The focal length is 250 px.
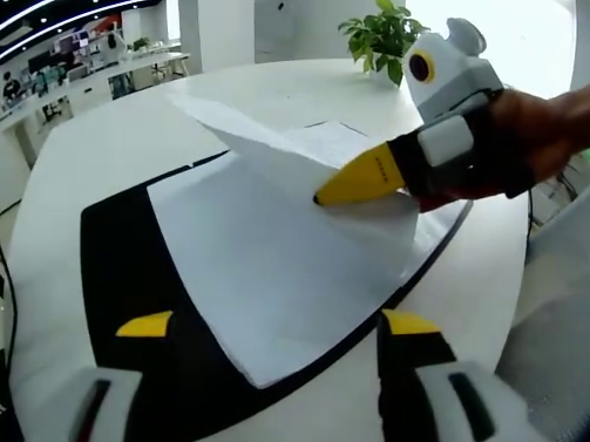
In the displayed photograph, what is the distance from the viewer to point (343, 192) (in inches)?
5.23

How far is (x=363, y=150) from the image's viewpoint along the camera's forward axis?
1.253 feet

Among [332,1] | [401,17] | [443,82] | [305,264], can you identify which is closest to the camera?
[443,82]

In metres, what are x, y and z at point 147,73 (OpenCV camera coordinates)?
(-2.785, -2.786, 3.459)

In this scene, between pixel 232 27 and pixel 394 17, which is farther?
pixel 232 27

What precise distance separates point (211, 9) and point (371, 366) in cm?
302.1

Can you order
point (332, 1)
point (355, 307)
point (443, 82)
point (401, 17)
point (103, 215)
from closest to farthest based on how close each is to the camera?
1. point (443, 82)
2. point (355, 307)
3. point (103, 215)
4. point (401, 17)
5. point (332, 1)

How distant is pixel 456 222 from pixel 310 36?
3.12 meters

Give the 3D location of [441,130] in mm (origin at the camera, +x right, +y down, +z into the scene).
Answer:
(81, -47, 111)

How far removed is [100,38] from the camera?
2335mm

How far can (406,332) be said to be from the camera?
86mm

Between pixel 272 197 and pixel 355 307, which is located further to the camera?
pixel 272 197

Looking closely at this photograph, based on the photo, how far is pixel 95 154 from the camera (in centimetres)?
37.5

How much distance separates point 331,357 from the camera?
168 millimetres

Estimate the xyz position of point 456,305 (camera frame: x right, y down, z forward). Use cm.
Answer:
(16.1, 8.6, 19.7)

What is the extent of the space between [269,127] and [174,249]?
0.31 metres

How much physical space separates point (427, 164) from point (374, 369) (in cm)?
15.1

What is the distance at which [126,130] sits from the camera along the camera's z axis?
0.45 meters

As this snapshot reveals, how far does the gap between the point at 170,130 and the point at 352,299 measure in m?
0.46

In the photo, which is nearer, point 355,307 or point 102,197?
point 355,307

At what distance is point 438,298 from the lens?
204 mm

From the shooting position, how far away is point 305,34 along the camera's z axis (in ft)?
8.02

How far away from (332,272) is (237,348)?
0.10m
